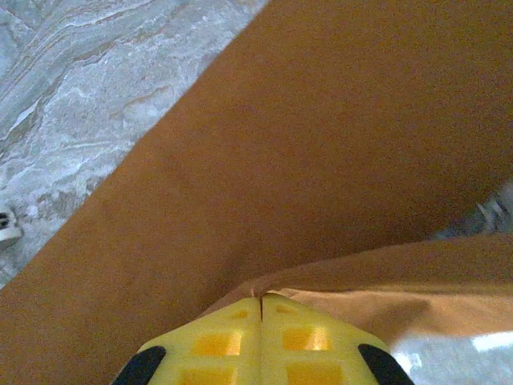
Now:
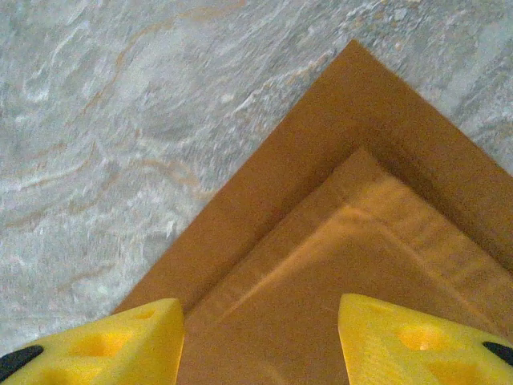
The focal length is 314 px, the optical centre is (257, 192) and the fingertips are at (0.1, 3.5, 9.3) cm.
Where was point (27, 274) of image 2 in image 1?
[83, 104]
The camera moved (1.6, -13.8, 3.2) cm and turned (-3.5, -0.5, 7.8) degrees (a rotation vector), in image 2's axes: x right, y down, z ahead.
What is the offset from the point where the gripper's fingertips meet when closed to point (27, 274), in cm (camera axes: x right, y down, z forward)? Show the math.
Match in image 1: (83, 104)
Lens distortion: small
Without the rotation = (83, 104) rotated by (3.5, 0.5, -7.8) degrees = (72, 108)
Shift in y = 108 - 274 = -166 px
Pixels from centre = 108 - 192 = -84 px
Depth = (focal length × move down - pixels from centre × move ahead) / shift = (314 × (-13.8) - (-84) × 3.2) / (-166) = (-4333.2 - (-268.8)) / (-166) = -4064.4 / (-166) = 24.5 cm
Right of the camera ≈ -18.2 cm
Down from the camera ≈ 6.5 cm
From the fingertips = (right, down, depth) - fingertips = (-18.2, 6.5, 24.5) - (0.1, 3.5, 9.3) = (-18.3, 3.0, 15.2) cm
Between the fingers? no
